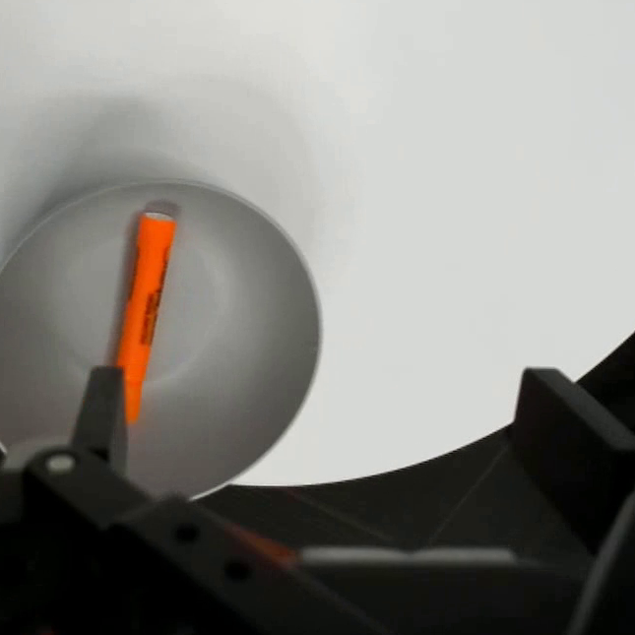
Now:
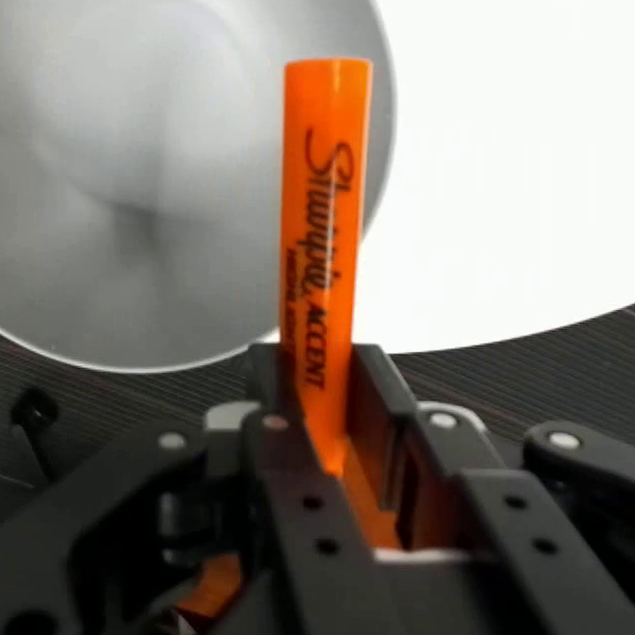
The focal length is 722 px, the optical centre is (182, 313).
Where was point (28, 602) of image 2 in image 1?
on the gripper
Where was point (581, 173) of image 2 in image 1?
[420, 362]
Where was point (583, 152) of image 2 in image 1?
[422, 348]
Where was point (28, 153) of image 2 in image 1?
[48, 328]
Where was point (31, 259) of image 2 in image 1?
[51, 414]
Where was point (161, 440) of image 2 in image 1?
on the gripper
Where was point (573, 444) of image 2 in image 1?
on the gripper
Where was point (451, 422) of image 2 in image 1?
on the gripper
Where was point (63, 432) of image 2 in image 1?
out of view
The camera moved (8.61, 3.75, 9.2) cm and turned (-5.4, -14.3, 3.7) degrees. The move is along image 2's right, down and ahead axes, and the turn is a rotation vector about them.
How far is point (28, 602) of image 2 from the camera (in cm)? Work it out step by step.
In image 1: it moves with the camera, so can't triangulate
Estimated depth ≈ 8.7 cm
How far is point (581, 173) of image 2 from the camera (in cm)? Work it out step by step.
In image 1: (420, 362)
Lens distortion: small
Corrected for the turn = (420, 362) rotated by (5.4, 14.3, -3.7) degrees = (643, 272)
Parallax in y = 272 − 173 = 99 px
Pixels from centre = 272 − 313 = -41 px
Depth = (focal length × move down − pixels from centre × move ahead) ÷ parallax = (722 × 3.75 − (-41) × 9.2) ÷ 99 = (2707.5 − (-377.2)) ÷ 99 = 3084.7 ÷ 99 = 31.2 cm
